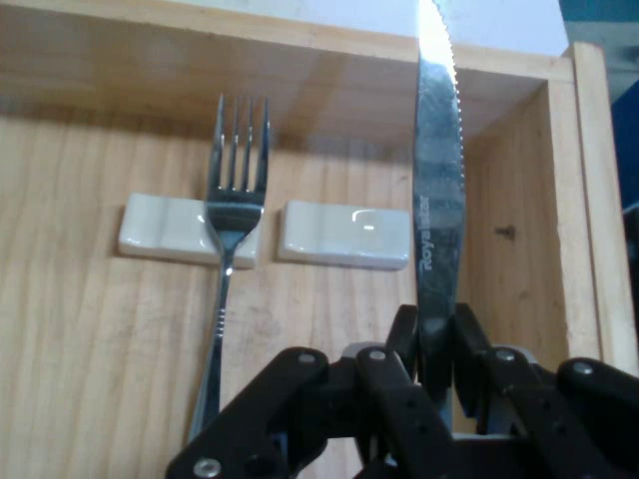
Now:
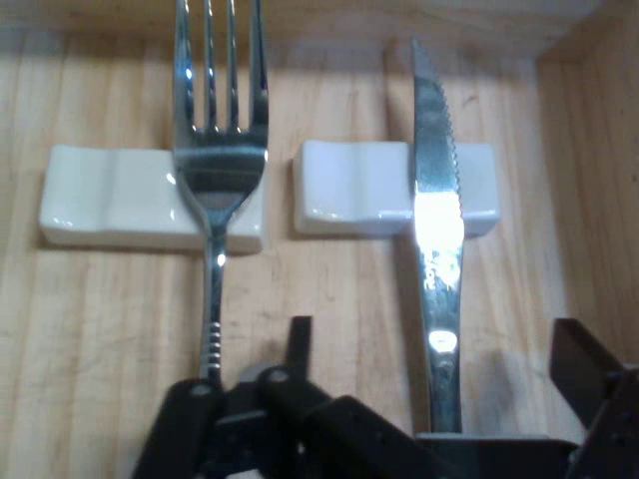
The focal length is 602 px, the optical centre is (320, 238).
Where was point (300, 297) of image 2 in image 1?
[277, 299]
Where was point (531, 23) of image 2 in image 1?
hidden
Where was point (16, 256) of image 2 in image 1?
[99, 259]
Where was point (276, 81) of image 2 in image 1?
[274, 157]
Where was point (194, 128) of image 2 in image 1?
[219, 188]
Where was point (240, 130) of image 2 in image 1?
[248, 191]
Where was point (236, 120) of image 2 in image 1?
[246, 185]
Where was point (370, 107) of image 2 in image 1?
[335, 179]
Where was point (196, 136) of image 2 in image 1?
[220, 193]
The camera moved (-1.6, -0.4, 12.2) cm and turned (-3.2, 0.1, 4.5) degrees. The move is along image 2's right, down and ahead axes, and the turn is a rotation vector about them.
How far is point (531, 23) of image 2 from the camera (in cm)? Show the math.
In image 1: hidden, so can't triangulate
Estimated depth ~ 24.3 cm
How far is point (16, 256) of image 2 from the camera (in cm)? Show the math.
In image 1: (99, 259)
Lens distortion: small
With the camera's turn undone = (99, 259) rotated by (3.2, -0.1, -4.5) degrees = (99, 243)
Shift in x = 99 - 16 = 83 px
Pixels from centre = 99 - 320 = -221 px
Depth = (focal length * move right - pixels from centre * move ahead) / shift = (602 * (-1.6) - (-221) * 12.2) / 83 = (-963.2 - (-2696.2)) / 83 = 1733 / 83 = 20.9 cm
